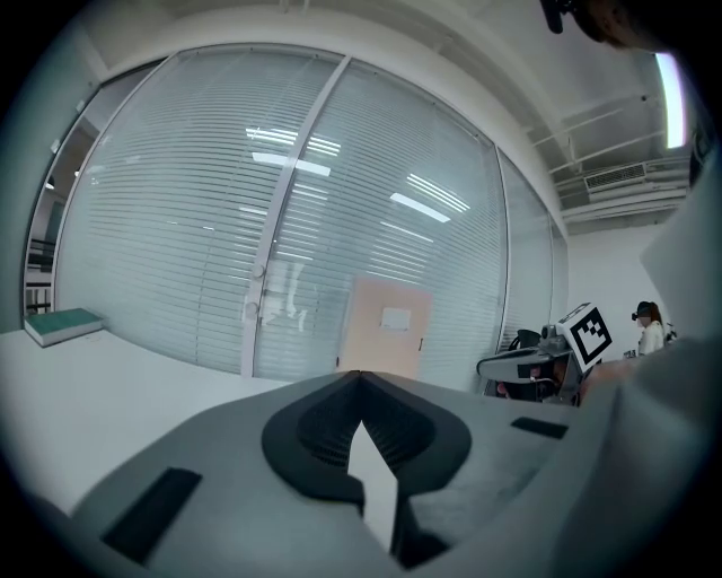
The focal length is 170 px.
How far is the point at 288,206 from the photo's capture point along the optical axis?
1.429 feet

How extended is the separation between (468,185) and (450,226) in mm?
313

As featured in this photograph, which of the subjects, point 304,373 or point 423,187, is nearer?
point 304,373

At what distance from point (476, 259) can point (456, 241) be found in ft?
0.52

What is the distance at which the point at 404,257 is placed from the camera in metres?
0.56

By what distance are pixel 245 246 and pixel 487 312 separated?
3.369 feet

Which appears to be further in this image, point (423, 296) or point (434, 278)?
point (434, 278)

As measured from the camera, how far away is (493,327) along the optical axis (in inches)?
29.96

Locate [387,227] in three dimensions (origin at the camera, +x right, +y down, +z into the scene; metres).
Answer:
(0.087, -0.205, 0.543)

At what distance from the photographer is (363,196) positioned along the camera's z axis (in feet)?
1.69

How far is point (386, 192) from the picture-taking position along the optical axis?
1.773ft

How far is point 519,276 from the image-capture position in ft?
2.78

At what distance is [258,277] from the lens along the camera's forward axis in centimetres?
39.3

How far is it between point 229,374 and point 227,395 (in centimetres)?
9.8

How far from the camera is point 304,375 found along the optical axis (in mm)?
454

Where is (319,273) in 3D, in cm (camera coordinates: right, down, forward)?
(-11.7, -4.3, 47.2)

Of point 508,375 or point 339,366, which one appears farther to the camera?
point 339,366

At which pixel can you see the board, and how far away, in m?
(387, 327), 0.439 m
